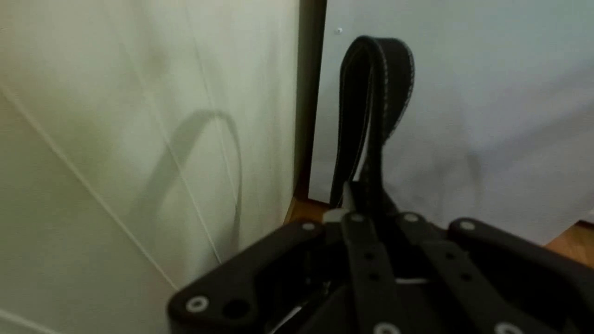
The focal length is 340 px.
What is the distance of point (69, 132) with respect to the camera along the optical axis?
0.206 m

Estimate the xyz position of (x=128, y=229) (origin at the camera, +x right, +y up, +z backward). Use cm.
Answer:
(-14.4, -5.2, -28.8)

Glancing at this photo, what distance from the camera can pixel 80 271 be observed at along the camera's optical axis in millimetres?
244

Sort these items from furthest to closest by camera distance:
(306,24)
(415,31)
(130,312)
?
(306,24) > (415,31) > (130,312)

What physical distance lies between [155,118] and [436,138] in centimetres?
67.9

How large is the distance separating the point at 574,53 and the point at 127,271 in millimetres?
729

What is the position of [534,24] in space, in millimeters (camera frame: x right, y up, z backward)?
(384, 235, -558)

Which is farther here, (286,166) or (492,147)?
(286,166)

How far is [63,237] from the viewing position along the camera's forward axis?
220mm

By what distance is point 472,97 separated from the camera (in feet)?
2.272

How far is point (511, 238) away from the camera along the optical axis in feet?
0.371

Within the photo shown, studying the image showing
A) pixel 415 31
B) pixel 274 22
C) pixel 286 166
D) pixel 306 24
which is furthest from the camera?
pixel 286 166

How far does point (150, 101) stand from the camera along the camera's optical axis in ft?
0.906

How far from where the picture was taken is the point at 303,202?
1.198 meters

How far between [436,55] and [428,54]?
1.5 centimetres

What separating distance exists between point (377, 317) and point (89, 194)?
0.228 metres

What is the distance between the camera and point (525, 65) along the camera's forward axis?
612 mm

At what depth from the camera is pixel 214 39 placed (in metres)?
0.361

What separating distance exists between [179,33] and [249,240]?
51.0 cm

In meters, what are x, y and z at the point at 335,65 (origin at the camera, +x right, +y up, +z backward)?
(0.078, 0.220, -0.730)

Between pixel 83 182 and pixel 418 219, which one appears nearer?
pixel 418 219

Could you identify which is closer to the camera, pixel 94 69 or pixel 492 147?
pixel 94 69

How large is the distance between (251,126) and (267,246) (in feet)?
1.523
